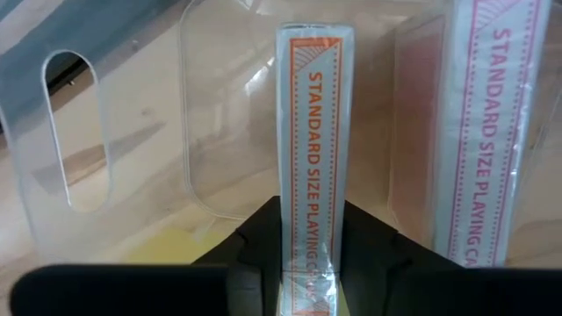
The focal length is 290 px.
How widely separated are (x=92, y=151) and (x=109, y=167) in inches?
0.54

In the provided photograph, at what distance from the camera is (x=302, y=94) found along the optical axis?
7.1cm

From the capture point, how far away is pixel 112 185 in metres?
0.180

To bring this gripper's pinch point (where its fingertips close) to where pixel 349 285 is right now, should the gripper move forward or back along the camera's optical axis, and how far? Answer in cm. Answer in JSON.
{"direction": "back", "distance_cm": 2.5}

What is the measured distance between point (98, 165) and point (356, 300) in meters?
0.171

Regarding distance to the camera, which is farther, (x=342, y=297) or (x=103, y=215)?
(x=103, y=215)

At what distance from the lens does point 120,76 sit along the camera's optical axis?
0.155 meters

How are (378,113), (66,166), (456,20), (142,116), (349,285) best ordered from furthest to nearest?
1. (66,166)
2. (142,116)
3. (378,113)
4. (349,285)
5. (456,20)

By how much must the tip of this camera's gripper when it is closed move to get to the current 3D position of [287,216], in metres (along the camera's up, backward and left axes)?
(0.002, 0.028, 0.009)

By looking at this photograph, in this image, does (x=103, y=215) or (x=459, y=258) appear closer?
(x=459, y=258)

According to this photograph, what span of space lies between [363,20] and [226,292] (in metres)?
0.128

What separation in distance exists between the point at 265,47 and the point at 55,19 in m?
0.111

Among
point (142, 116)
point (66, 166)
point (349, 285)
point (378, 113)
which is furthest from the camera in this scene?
point (66, 166)

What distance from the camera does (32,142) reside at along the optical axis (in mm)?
180

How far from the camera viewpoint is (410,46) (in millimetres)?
110

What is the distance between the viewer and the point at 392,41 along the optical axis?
127mm

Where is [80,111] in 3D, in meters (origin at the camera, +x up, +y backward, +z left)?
(0.028, -0.167, 0.119)

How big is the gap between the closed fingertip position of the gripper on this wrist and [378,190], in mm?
58

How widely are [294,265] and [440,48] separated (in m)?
0.072

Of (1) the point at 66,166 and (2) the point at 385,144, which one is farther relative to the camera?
(1) the point at 66,166

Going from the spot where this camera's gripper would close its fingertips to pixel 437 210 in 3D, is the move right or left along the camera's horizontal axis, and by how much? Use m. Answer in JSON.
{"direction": "right", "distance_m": 0.031}

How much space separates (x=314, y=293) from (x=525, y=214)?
125 mm

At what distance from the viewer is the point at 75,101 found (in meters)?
0.165

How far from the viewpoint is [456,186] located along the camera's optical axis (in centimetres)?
7.2

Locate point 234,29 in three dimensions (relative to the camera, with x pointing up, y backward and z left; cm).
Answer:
(6.3, -13.7, 2.3)

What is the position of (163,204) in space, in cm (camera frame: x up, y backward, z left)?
(-2.8, -17.8, 7.4)

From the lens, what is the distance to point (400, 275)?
0.056 meters
